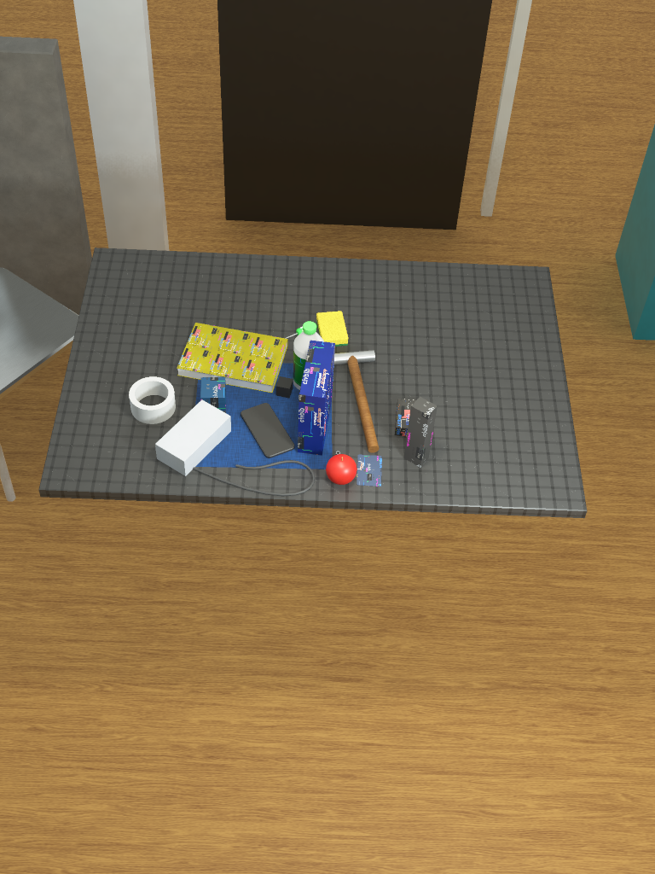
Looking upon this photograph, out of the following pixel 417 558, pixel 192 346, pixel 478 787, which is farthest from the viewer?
pixel 417 558

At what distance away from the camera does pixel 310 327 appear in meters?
2.546

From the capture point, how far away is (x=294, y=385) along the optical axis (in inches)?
105.26

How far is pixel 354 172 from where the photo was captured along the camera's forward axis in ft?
13.925

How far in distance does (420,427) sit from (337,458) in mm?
192

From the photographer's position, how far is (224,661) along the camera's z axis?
320.1 centimetres

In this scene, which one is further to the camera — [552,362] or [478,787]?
[478,787]

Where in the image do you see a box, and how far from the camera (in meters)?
(420, 431), 2.449 meters

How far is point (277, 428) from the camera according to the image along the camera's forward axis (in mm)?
2577

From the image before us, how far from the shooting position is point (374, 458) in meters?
2.542

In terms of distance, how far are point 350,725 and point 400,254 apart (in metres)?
1.943

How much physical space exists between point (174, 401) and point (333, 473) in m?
0.420

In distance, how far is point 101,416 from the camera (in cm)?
259.2

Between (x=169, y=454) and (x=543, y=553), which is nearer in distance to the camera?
(x=169, y=454)

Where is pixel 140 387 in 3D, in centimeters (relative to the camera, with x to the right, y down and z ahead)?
(-42.7, -11.2, 260.2)

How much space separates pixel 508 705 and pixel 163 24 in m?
3.667

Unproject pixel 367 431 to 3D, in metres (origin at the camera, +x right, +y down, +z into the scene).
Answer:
(0.089, -0.012, 2.562)

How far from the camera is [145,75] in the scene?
3536 millimetres
